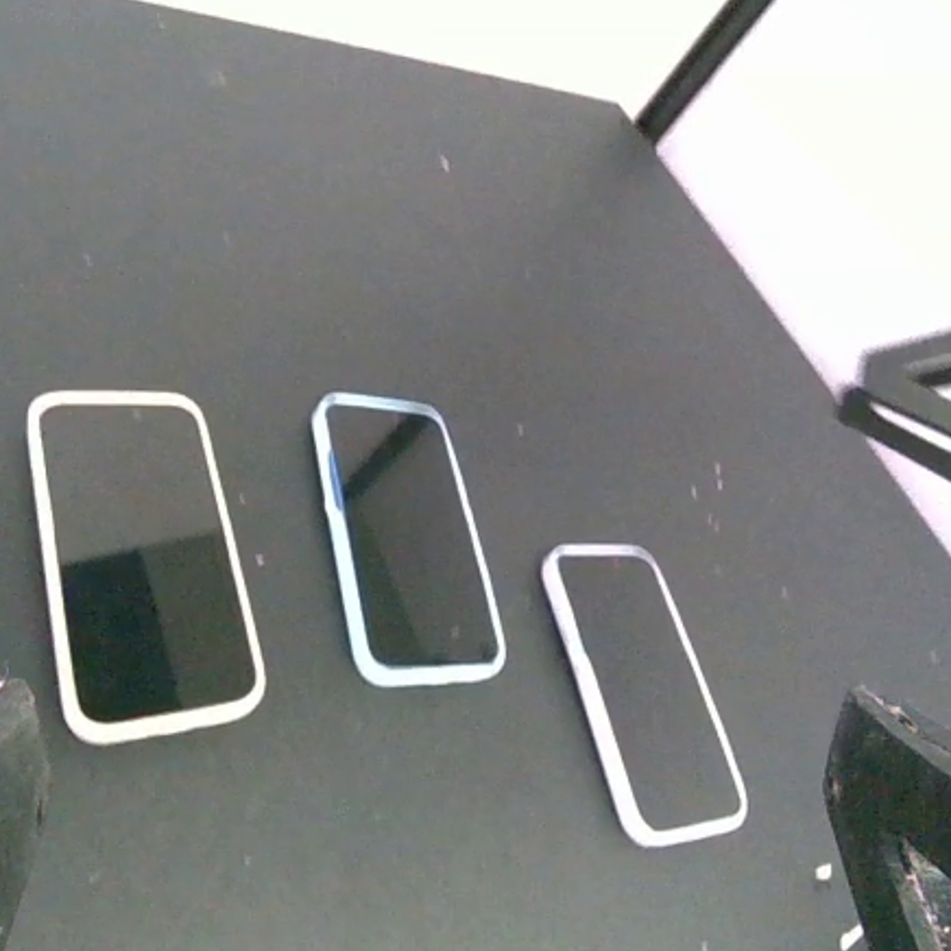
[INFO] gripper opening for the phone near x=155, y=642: 8 centimetres
